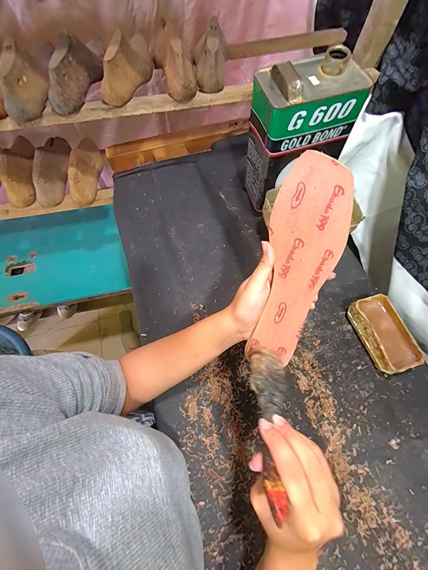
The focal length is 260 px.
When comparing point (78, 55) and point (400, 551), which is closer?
point (400, 551)

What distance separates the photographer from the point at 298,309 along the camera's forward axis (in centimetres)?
30.7

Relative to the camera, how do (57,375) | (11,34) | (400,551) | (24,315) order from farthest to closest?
(24,315)
(11,34)
(400,551)
(57,375)

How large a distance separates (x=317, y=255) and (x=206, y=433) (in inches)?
12.32

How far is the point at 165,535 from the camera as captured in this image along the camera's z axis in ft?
0.73

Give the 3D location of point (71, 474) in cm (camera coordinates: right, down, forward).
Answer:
(-10.6, 14.2, 19.1)

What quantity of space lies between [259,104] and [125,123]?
53.6 cm

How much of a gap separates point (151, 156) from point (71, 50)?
0.862 ft

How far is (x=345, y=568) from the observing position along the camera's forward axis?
33.4cm

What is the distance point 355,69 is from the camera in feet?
1.37

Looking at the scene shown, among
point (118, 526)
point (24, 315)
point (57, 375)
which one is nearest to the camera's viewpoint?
point (118, 526)

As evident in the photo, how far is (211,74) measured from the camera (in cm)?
46.9

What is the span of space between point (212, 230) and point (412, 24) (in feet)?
1.95

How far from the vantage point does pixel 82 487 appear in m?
0.19

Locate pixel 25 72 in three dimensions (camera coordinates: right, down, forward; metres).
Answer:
(-0.327, -0.368, 0.444)

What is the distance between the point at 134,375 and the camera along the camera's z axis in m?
0.35

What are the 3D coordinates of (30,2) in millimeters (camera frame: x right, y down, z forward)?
(-413, -638, 578)

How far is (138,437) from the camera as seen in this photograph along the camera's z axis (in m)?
0.26

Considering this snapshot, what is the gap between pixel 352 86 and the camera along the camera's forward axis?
1.334ft

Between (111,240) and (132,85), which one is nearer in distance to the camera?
(132,85)

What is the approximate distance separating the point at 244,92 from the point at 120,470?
62.9cm

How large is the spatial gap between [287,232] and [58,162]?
24.52 inches

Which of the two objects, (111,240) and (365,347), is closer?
(365,347)
